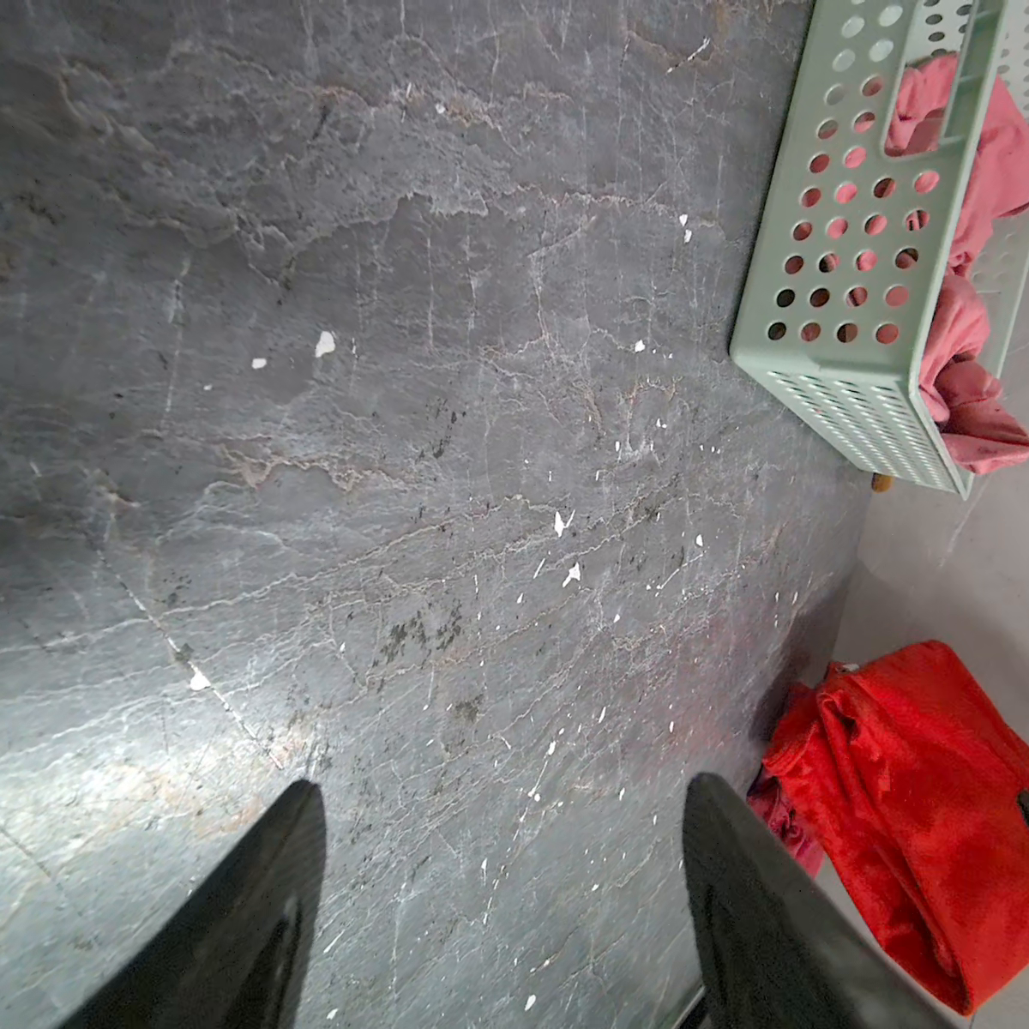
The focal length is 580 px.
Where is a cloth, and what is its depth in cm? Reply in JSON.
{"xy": [899, 762], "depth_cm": 42.2}
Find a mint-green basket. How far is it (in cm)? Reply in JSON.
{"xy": [830, 327], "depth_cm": 25.3}
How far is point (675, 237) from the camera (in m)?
0.237
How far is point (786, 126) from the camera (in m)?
0.283
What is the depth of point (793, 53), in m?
0.277
